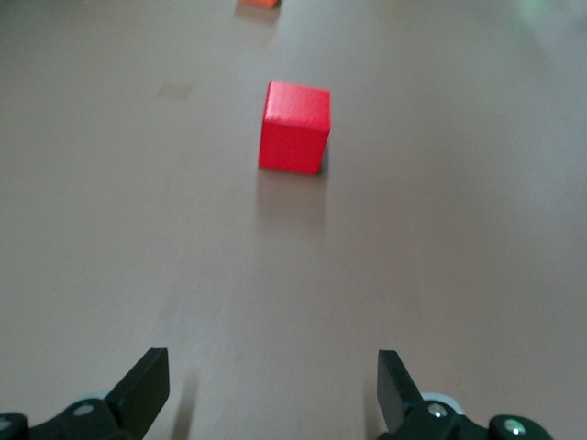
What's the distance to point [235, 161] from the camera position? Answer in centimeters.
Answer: I'd estimate 28.0 cm.
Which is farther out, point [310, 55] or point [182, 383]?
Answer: The farther one is point [310, 55].
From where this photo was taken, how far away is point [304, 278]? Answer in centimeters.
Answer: Looks like 22.5 cm.
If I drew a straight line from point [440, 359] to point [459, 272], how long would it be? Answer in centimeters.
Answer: Around 6.8 cm, point to point.
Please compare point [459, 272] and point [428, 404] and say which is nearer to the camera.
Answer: Point [428, 404].
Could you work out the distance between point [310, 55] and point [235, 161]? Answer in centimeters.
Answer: I'd say 20.3 cm.
